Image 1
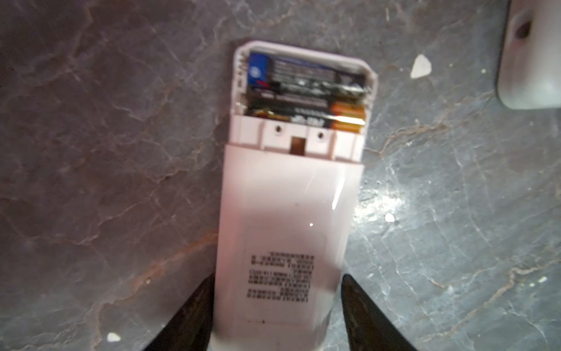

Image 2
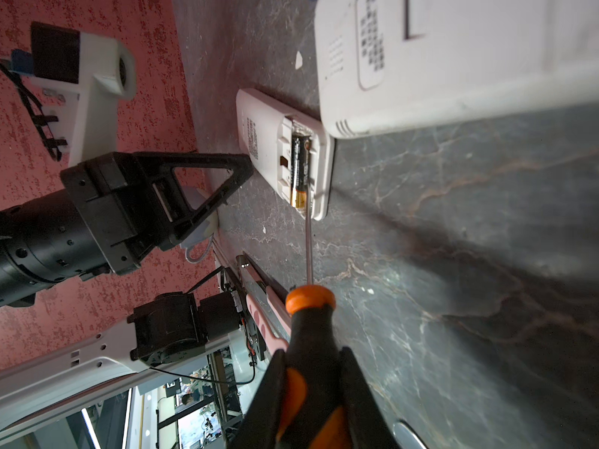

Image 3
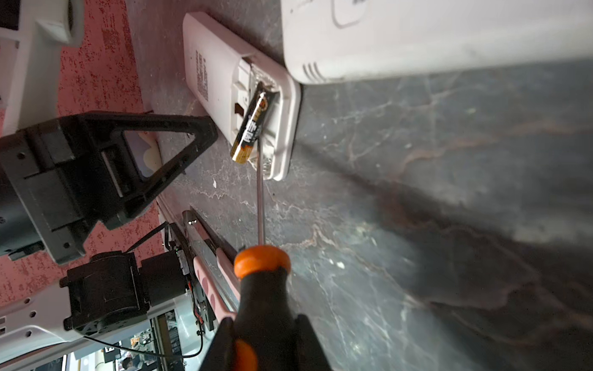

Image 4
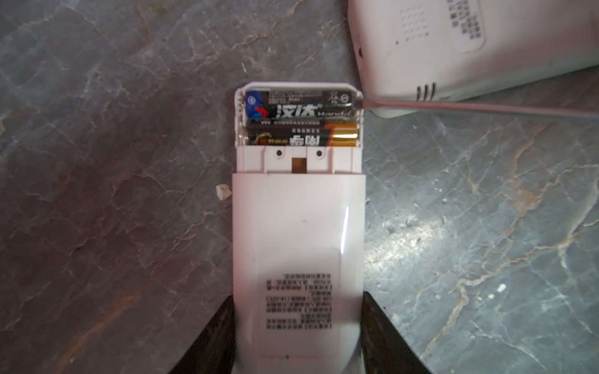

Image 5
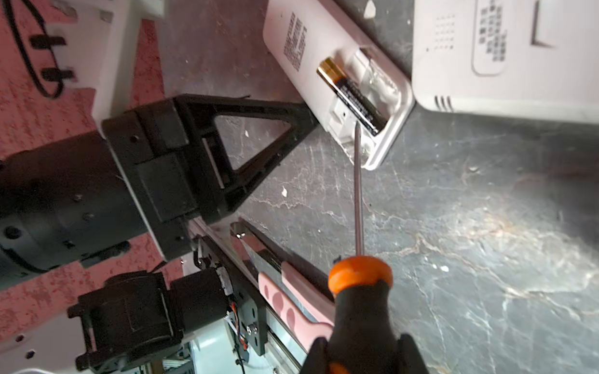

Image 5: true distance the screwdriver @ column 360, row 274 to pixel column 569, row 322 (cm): 8.3
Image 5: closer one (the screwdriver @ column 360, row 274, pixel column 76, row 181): screwdriver @ column 360, row 274
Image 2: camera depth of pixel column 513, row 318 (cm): 7.2
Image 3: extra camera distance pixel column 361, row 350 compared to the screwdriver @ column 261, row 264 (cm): 3.3
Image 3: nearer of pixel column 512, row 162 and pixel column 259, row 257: pixel column 512, row 162
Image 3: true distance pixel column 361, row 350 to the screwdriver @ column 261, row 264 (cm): 6.5
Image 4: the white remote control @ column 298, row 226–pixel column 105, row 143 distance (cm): 9.7
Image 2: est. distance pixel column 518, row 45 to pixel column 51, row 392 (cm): 49.0
